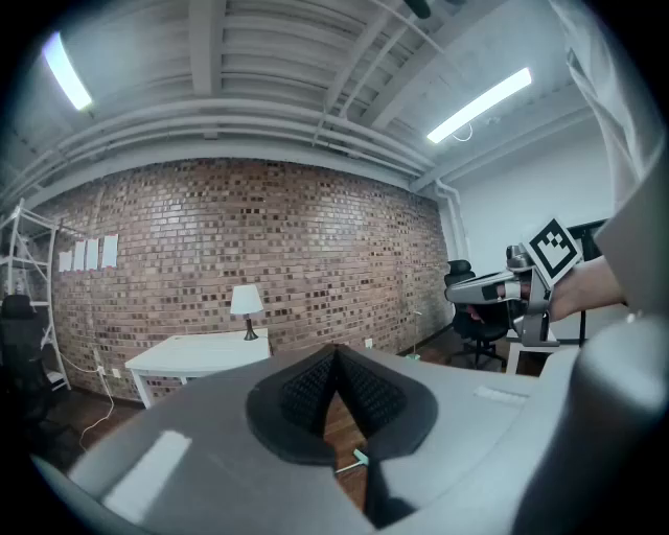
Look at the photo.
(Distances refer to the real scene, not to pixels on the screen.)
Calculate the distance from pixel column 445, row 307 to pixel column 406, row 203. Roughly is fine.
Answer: 6 ft.
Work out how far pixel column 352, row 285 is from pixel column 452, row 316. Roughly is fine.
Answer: 7 ft.
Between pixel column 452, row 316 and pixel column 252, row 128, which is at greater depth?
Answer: Pixel column 452, row 316.
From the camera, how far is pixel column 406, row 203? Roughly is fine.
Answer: 7 ft.
